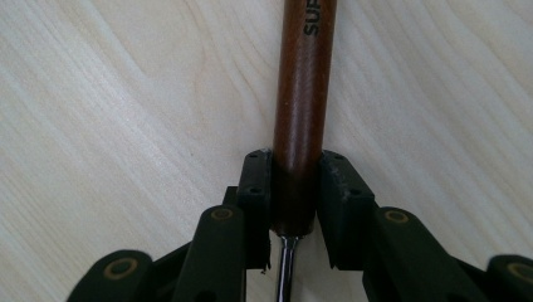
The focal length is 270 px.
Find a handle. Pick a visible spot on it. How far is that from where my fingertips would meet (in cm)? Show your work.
Where the fingertips would meet: at (287, 166), depth ≈ 11.2 cm
Handle: at (303, 95), depth ≈ 7.9 cm
Forward = object depth − fingertip depth = 7.9 − 11.2 = -3.3 cm
Right of the fingertips ≈ 0.2 cm
Down from the fingertips ≈ -2.3 cm
Distance = √(forward² + right² + down²) = √((-3.3)² + 0.2² + (-2.3)²) = 4.0 cm
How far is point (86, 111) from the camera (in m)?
0.11
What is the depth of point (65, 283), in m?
0.12
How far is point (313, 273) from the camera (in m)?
0.12
